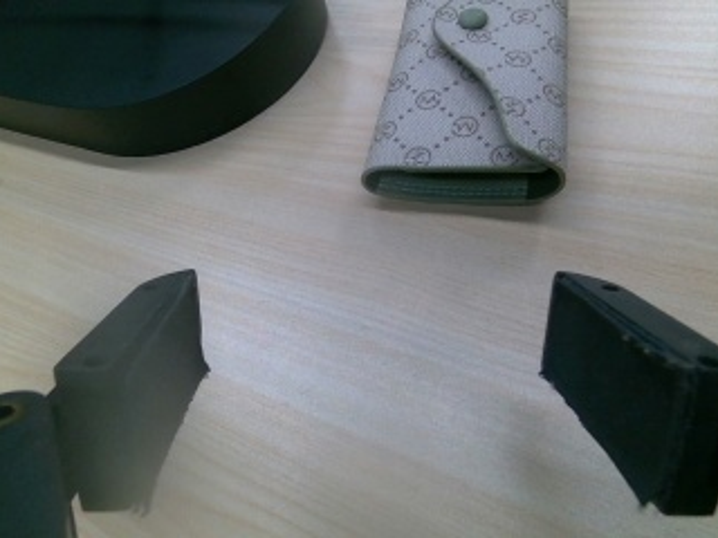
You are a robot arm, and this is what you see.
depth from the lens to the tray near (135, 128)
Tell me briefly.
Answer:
It's 20.0 centimeters away.
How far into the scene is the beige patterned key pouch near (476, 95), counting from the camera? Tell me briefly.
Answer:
About 16.5 centimeters from the camera.
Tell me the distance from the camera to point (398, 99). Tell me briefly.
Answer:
Roughly 17.5 centimeters from the viewpoint.
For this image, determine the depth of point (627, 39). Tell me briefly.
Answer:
Estimated at 19.7 centimeters.
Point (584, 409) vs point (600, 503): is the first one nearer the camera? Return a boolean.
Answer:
true
